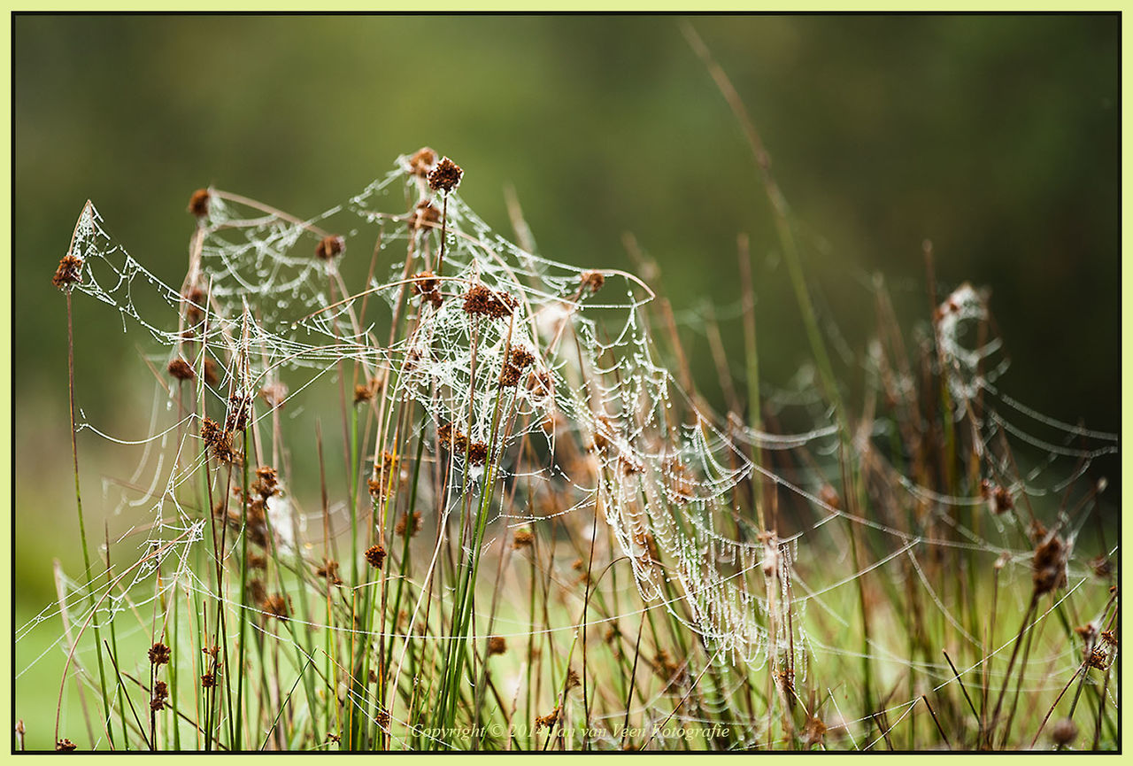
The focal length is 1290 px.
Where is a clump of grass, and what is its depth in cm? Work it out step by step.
Location: (569, 511)
Edges: (77, 456), (1116, 599)
Size in the image = √((1116 - 77)² + (599 - 456)²) = 1049 px
Actual size ≈ 46.0 cm
Depth = focal length × actual size / size in the image = 1290 × 46.0 / 1049 = 56.6 cm
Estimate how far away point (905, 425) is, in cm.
69.0
